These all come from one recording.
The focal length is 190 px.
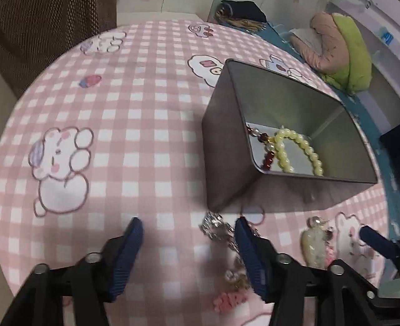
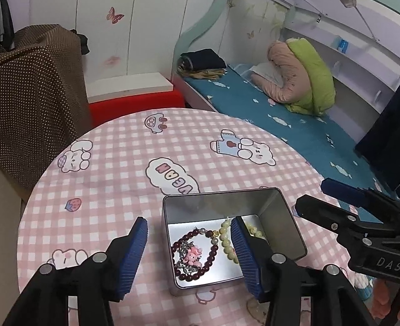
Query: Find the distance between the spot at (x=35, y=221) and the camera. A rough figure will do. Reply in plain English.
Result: The spot at (x=35, y=221) lies at roughly 189 millimeters from the camera.
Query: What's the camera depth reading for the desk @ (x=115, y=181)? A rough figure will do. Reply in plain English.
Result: The range from the camera to the desk @ (x=115, y=181) is 270 millimeters.
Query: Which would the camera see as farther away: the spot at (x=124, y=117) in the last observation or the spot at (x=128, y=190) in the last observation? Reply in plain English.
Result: Between the spot at (x=124, y=117) in the last observation and the spot at (x=128, y=190) in the last observation, the object deeper in the scene is the spot at (x=124, y=117) in the last observation.
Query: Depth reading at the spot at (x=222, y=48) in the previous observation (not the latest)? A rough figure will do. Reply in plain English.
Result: The spot at (x=222, y=48) in the previous observation (not the latest) lies at roughly 275 millimeters from the camera.
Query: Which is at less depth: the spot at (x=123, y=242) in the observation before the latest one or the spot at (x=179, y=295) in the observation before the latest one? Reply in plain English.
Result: Looking at the spot at (x=123, y=242) in the observation before the latest one and the spot at (x=179, y=295) in the observation before the latest one, what sits nearer the lens is the spot at (x=123, y=242) in the observation before the latest one.
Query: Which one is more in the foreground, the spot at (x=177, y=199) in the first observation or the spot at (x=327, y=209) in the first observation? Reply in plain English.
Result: Looking at the spot at (x=177, y=199) in the first observation and the spot at (x=327, y=209) in the first observation, what sits nearer the lens is the spot at (x=177, y=199) in the first observation.
